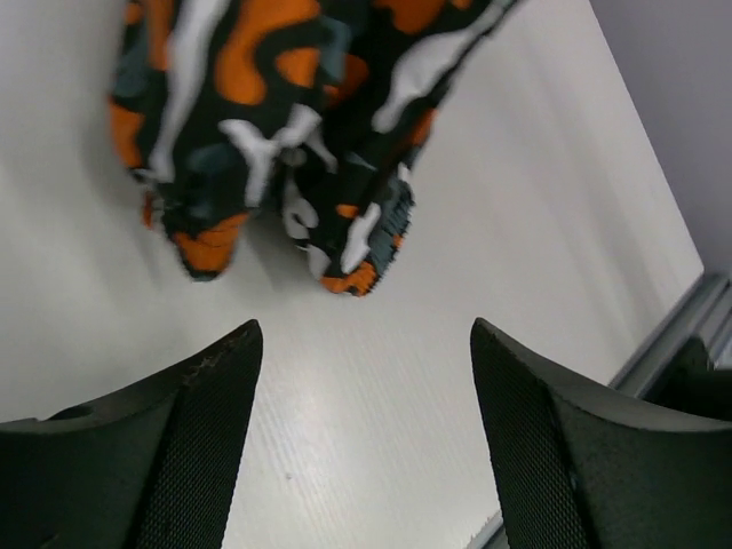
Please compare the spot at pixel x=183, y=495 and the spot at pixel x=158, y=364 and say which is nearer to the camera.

the spot at pixel x=183, y=495

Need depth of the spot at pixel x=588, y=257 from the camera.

Roughly 439mm.

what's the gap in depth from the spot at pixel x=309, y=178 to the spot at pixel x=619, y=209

By about 313mm.

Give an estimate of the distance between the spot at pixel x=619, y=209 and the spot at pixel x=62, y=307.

Around 531mm, point to point.

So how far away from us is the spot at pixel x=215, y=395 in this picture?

It's roughly 105mm from the lens.

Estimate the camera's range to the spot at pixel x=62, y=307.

About 181mm from the camera.

